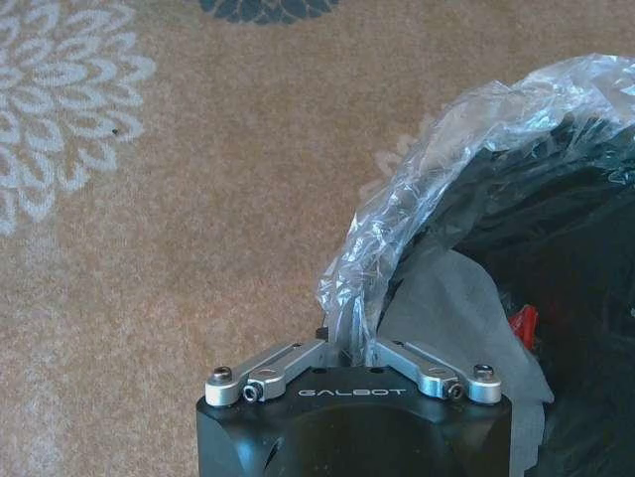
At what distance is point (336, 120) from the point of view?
0.560m

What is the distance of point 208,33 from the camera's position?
1.879 ft

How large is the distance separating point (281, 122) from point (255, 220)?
0.148 m

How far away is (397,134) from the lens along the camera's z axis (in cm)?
56.6

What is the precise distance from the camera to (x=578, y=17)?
67.6 cm

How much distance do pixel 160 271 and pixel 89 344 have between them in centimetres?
11.0

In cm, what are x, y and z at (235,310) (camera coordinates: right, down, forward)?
(-10.1, 8.0, 47.2)

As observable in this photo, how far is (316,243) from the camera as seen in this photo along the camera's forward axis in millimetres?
507

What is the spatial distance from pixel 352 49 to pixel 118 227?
425 mm

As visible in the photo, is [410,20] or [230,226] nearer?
[230,226]

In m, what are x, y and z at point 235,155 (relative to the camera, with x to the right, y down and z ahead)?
(-0.112, -0.119, 0.526)

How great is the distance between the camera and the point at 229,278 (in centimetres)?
48.2

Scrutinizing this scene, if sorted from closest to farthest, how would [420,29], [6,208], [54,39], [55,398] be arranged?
[55,398] → [6,208] → [54,39] → [420,29]

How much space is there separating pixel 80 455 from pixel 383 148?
520 millimetres

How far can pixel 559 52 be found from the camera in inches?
25.51

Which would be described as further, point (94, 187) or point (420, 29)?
point (420, 29)

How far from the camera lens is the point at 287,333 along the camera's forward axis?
0.472 metres

